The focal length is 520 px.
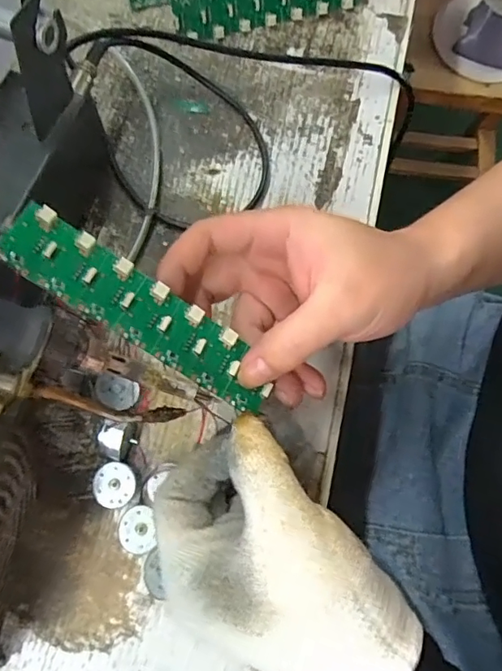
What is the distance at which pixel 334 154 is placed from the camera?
348 mm

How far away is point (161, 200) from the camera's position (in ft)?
1.096

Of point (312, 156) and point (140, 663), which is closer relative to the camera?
point (140, 663)

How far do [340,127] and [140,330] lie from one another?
0.216 metres

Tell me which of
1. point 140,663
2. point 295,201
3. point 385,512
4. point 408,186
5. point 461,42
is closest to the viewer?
point 140,663

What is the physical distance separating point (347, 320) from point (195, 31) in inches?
10.29

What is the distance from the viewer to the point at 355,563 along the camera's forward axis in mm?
207

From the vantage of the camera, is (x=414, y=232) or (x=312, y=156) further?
(x=312, y=156)

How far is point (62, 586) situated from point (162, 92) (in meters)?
0.315

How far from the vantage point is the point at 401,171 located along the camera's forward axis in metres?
1.014

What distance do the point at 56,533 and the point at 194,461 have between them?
105 millimetres

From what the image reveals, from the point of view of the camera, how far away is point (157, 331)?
237 mm

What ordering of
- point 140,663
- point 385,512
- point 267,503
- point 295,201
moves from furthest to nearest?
point 385,512 → point 295,201 → point 140,663 → point 267,503

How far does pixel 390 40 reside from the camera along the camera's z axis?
14.53 inches

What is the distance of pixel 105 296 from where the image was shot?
23.0 cm

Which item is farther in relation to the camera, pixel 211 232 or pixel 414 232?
pixel 414 232

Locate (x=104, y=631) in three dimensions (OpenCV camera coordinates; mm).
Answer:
(-77, 153, 276)

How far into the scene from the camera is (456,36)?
73.1 centimetres

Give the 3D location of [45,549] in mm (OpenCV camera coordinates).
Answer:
(-110, 114, 280)

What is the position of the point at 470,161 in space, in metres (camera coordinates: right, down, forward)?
(0.443, -0.353, 1.048)

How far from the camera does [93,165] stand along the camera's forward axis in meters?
0.347

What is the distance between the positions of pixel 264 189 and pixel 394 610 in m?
0.246

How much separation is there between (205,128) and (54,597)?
29.9cm
